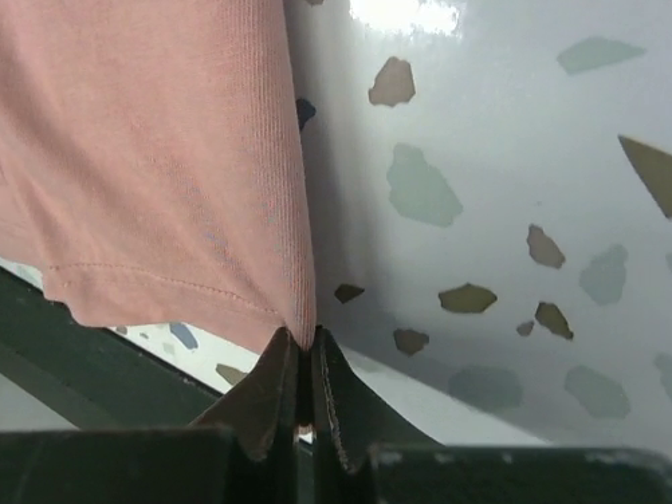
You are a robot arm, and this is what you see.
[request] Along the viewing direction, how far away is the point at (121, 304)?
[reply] 20.7 cm
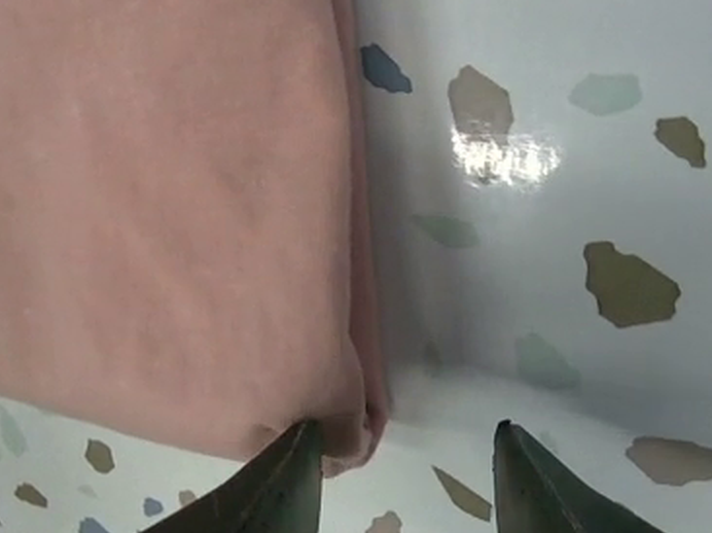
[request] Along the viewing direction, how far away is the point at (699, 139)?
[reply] 12.4 cm
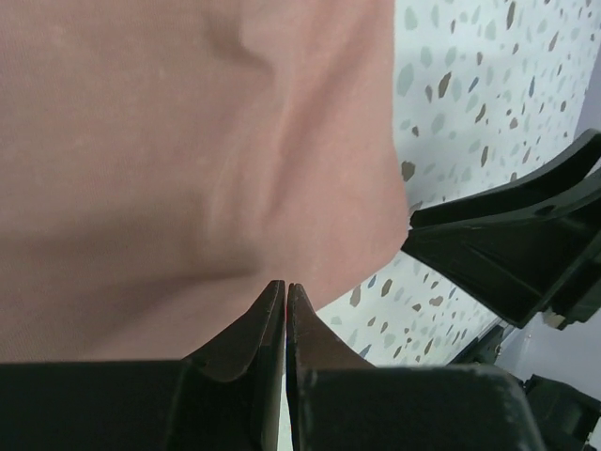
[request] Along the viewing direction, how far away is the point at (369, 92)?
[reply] 18.3 cm
